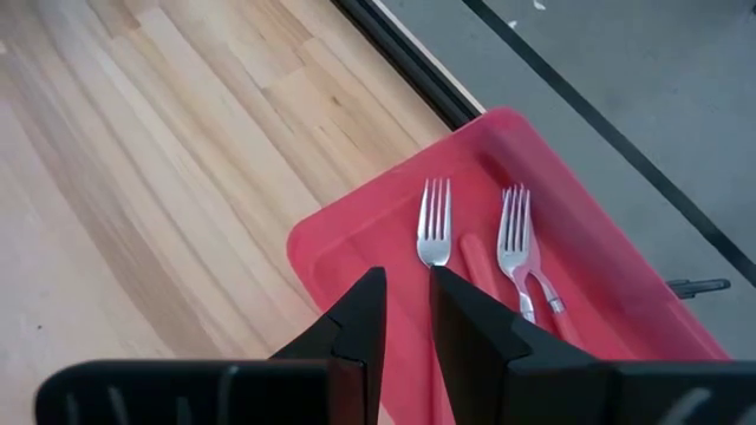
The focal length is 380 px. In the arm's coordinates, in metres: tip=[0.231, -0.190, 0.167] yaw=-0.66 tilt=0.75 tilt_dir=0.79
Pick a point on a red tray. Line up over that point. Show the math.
Red tray: at (633, 320)
Where the gripper would land: (365, 332)
Gap right in the picture ≈ 0.193 m
Gap up in the picture ≈ 0.008 m
Picture right, in the arm's axes = (cos(yaw), sin(yaw)) = (cos(-0.66), sin(-0.66)) = (0.790, -0.613)
Picture up, in the arm's axes = (-sin(yaw), cos(yaw)) = (0.613, 0.790)
Move = gap right × picture right + gap up × picture up = 0.193 × (0.790, -0.613) + 0.008 × (0.613, 0.790) = (0.157, -0.112) m
Goal = tip + move = (0.231, -0.190) + (0.157, -0.112) = (0.388, -0.302) m
Length of the move = √(0.157² + (-0.112)²) = 0.193 m
Lined up before the move (within 0.02 m)? 0.193 ≥ 0.02, so no
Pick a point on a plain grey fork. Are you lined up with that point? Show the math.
Plain grey fork: at (434, 222)
Where the gripper would land: (365, 332)
Gap right in the picture ≈ 0.052 m
Gap up in the picture ≈ 0.082 m
Picture right, in the arm's axes = (cos(yaw), sin(yaw)) = (cos(-0.66), sin(-0.66)) = (0.790, -0.613)
Picture up, in the arm's axes = (-sin(yaw), cos(yaw)) = (0.613, 0.790)
Move = gap right × picture right + gap up × picture up = 0.052 × (0.790, -0.613) + 0.082 × (0.613, 0.790) = (0.091, 0.033) m
Goal = tip + move = (0.231, -0.190) + (0.091, 0.033) = (0.322, -0.157) m
Length of the move = √(0.091² + 0.033²) = 0.097 m
Lined up (within 0.02 m)? 0.097 ≥ 0.02, so no
